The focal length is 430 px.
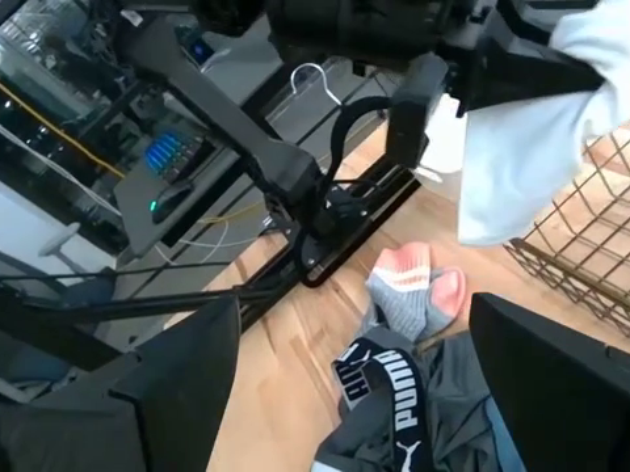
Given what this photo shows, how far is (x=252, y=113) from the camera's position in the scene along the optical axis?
96.9 cm

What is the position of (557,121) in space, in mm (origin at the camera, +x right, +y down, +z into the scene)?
(142, -67, 246)

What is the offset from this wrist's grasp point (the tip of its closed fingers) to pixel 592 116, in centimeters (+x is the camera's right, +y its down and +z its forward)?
(14.2, -8.5, 12.4)

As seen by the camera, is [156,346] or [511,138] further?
[511,138]

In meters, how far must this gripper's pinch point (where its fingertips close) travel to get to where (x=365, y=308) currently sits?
0.449

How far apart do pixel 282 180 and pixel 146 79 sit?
20.2cm

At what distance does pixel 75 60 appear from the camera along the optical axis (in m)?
3.069

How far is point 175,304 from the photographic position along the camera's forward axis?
606mm

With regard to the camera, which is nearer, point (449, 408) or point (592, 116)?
point (592, 116)

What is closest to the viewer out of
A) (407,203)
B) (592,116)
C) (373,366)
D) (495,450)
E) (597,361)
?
(597,361)

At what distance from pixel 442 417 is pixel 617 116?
266mm

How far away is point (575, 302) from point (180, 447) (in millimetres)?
423

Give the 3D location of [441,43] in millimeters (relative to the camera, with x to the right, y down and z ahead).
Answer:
(72, -109, 239)

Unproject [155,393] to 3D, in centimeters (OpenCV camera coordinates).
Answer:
(-2.3, 2.3, 6.3)

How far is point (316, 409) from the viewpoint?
0.496 meters

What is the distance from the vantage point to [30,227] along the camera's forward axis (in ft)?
10.286

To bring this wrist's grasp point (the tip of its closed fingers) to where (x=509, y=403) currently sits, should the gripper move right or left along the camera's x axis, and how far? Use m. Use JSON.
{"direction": "right", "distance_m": 0.028}

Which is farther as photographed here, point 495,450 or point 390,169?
point 390,169

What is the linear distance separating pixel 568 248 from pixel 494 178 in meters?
0.217

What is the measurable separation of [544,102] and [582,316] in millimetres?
233

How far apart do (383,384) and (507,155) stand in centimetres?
23.6

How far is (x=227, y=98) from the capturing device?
0.545 metres

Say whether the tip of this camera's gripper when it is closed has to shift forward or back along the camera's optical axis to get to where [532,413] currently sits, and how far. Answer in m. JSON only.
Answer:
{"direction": "back", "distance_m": 0.029}

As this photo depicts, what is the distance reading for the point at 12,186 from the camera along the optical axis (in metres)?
3.131

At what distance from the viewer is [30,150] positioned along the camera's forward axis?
315.4 centimetres

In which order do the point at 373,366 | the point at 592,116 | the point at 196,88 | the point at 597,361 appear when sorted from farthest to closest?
the point at 196,88 → the point at 373,366 → the point at 592,116 → the point at 597,361

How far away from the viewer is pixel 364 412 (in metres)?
0.421
